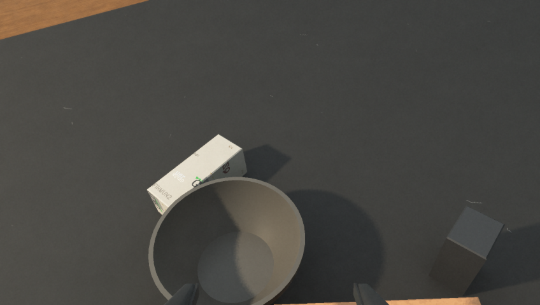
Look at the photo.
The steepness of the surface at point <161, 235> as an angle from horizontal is 80°.
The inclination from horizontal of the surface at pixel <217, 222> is 51°.
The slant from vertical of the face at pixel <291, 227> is 21°.
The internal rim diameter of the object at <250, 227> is 3.9 inches.
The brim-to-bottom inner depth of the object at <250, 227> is 1.5 inches.
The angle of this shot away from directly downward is 43°.
